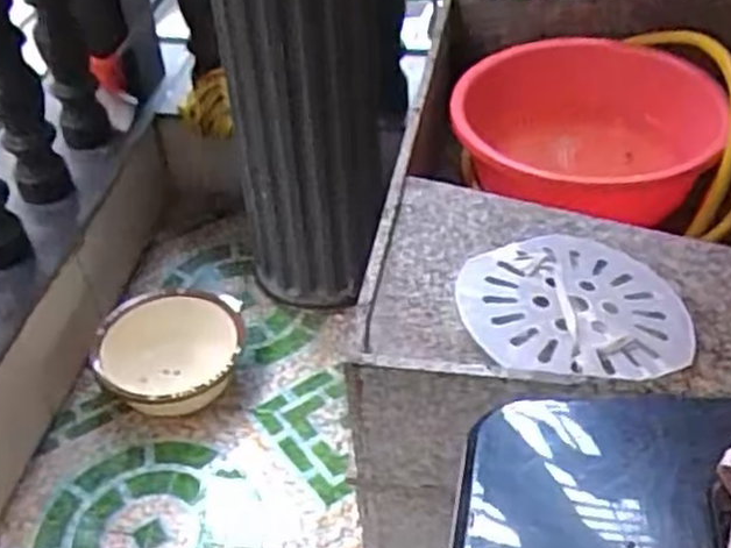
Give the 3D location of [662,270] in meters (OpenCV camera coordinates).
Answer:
(0.330, -0.004, 0.928)

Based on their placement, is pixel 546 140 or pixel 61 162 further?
pixel 61 162

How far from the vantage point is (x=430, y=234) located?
93.0 cm

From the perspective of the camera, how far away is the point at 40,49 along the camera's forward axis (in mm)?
2100

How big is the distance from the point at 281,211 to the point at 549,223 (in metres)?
1.423

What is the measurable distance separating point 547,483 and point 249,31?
1592 mm

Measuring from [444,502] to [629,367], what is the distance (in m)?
0.255

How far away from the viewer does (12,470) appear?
194.3 cm

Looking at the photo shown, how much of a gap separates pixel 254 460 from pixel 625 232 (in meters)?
1.022

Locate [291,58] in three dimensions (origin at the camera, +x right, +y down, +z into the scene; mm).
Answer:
(-177, -517, 2020)

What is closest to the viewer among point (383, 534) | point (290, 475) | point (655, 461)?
point (655, 461)

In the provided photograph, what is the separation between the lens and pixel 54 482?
1739 millimetres

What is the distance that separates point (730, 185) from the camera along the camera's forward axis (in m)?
1.080

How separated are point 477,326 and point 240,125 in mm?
1538

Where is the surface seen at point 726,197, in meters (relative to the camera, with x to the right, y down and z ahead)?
(0.475, -0.101, 1.097)

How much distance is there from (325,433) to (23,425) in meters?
0.707

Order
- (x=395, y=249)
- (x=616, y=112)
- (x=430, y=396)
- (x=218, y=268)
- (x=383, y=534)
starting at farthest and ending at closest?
(x=218, y=268) → (x=616, y=112) → (x=383, y=534) → (x=395, y=249) → (x=430, y=396)

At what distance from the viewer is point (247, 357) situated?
2049 millimetres

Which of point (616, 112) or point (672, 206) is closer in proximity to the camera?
point (672, 206)

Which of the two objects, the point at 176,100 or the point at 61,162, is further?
the point at 176,100

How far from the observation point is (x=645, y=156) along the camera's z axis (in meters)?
1.264

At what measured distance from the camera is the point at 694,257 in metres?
0.958

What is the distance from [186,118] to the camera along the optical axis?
2346mm
